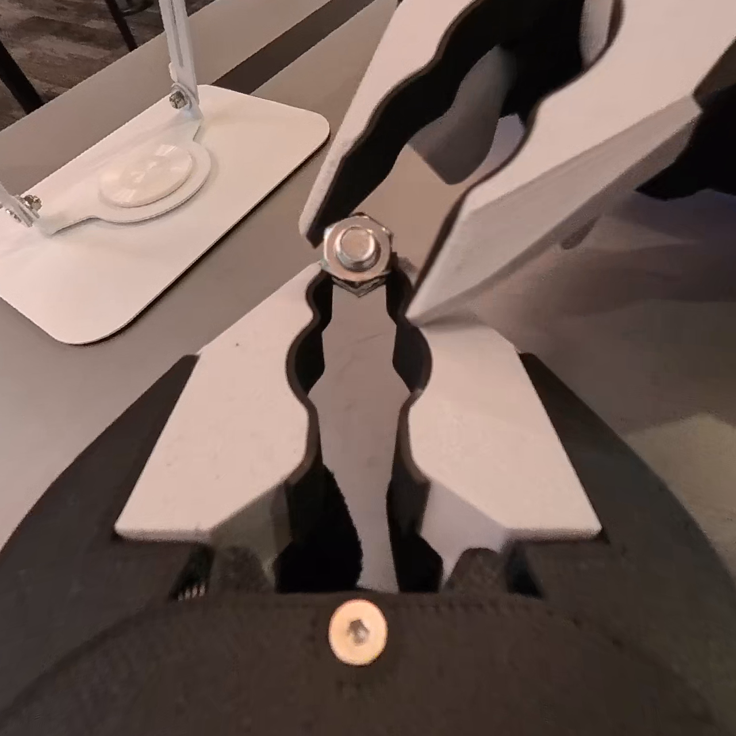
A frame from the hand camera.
Depth comparison of point column 9, row 242 and point column 636, row 334: the farther is point column 9, row 242.
From the viewpoint of this photo, point column 157, row 79 is 15.3 inches away.
From the lens, point column 727, row 303 is about 8.1 inches away.
Measured from the camera, point column 5, row 8 sits behind point column 349, row 372 by 95.9 inches.
The picture puts point column 163, row 380 at a depth of 3.5 inches.
